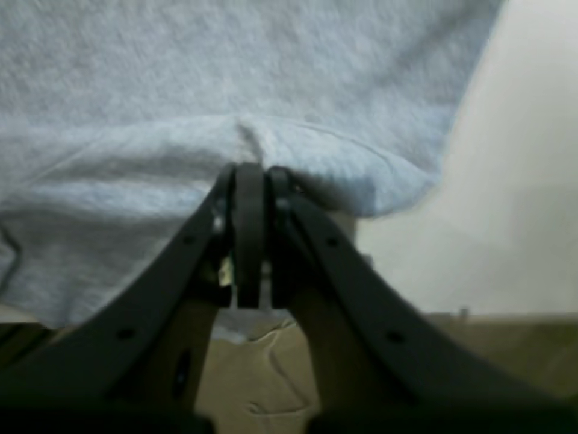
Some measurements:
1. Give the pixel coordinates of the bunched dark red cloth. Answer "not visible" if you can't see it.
not visible
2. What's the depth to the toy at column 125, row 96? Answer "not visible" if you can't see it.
not visible
3. I'd like the distance from the camera to the surface at column 430, row 102.
The surface at column 430, row 102 sits about 0.139 metres away.
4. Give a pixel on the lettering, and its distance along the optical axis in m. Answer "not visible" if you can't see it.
not visible
5. Can you tell how far the cloth at column 174, row 90 is from the camera? Answer "not visible" if you can't see it.
Depth: 0.132 metres.
